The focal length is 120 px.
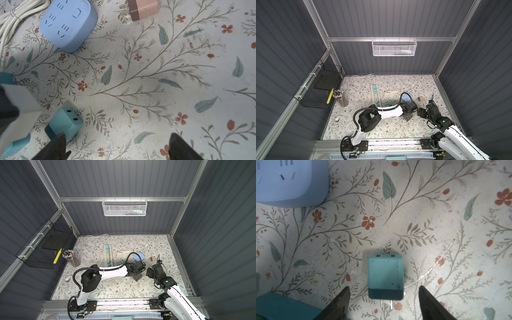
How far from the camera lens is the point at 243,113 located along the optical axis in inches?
6.51

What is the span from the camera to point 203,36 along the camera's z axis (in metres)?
0.19

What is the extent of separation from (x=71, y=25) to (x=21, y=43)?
0.554 ft

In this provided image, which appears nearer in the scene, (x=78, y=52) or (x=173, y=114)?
(x=173, y=114)

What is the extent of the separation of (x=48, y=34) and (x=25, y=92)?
0.17 meters

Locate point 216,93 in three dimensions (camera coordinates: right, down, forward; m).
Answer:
(0.115, 0.015, 0.174)

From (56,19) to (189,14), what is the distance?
9.14 inches

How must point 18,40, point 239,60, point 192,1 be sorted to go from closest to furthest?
point 239,60
point 192,1
point 18,40

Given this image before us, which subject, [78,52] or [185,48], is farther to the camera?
[78,52]

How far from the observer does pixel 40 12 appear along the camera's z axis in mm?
269

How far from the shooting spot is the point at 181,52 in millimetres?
189

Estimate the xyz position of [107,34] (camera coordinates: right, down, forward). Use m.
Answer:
(-0.040, -0.080, 0.221)

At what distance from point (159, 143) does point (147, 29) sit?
16.3cm

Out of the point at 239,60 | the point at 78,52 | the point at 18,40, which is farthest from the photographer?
the point at 18,40

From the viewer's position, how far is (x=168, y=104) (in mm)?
184

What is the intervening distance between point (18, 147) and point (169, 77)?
28.7 centimetres

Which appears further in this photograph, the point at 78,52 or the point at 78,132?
the point at 78,52

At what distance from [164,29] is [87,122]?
19.0 cm

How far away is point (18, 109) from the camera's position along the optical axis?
0.247 ft

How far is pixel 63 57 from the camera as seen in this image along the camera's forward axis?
0.772 ft

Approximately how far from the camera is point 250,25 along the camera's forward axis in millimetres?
175

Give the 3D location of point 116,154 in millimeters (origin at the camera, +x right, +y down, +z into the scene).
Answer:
(-19, 102, 191)

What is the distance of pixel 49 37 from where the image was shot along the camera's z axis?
0.21 m
